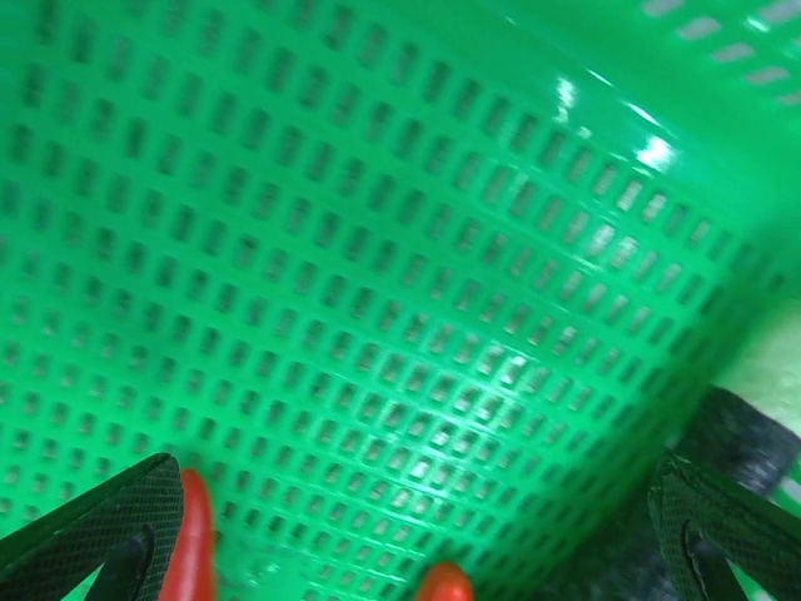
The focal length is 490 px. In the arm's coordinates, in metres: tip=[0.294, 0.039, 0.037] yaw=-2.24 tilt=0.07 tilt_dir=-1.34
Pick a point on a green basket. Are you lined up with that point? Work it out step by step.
Green basket: at (413, 266)
Where the gripper would land: (409, 397)
Error right in the image ≈ 0.001 m
Error up in the image ≈ 0.034 m
Image right, in the arm's axes = (cos(yaw), sin(yaw)) = (cos(-2.24), sin(-2.24)) = (-0.620, -0.784)
Image up, in the arm's axes = (-sin(yaw), cos(yaw)) = (0.784, -0.620)
Move = error right · image right + error up · image up = 0.001 · (-0.620, -0.784) + 0.034 · (0.784, -0.620) = (0.026, -0.022) m
New position = tip + move = (0.294, 0.039) + (0.026, -0.022) = (0.320, 0.017) m
Distance to move = √(0.026² + (-0.022)²) = 0.034 m
Lined up (within 0.02 m)? 0.034 ≥ 0.02, so no
